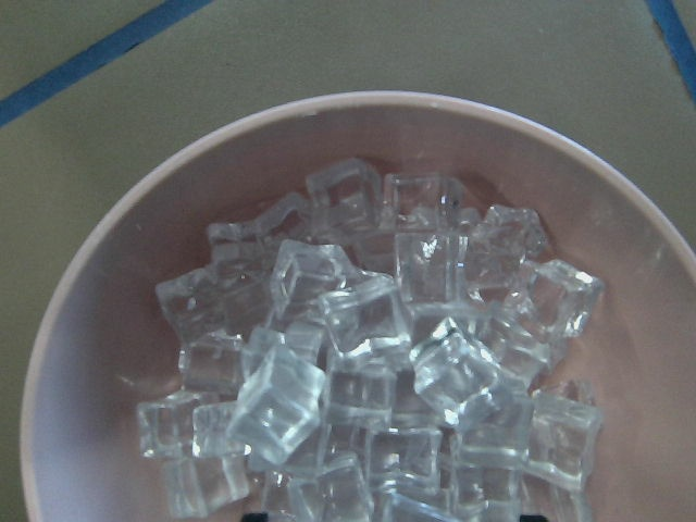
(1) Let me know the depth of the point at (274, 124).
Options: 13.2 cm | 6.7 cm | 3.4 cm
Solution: 13.2 cm
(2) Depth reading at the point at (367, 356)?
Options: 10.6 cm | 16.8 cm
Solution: 16.8 cm
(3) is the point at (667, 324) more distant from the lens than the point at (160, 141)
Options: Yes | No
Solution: No
